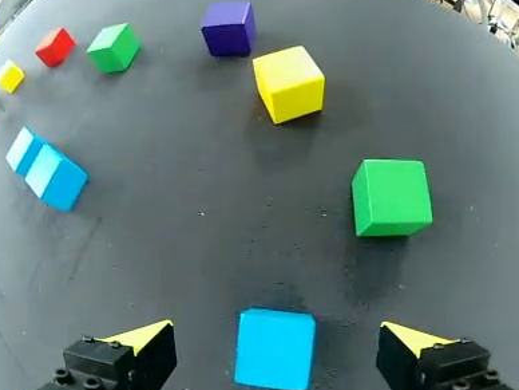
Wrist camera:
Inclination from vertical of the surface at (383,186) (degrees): 89 deg
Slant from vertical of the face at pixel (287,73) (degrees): 88 deg
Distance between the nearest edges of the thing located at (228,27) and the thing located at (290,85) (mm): 37 mm
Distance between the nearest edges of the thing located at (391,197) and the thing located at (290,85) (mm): 48 mm
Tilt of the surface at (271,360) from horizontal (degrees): 2 deg
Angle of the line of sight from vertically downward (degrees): 20 deg
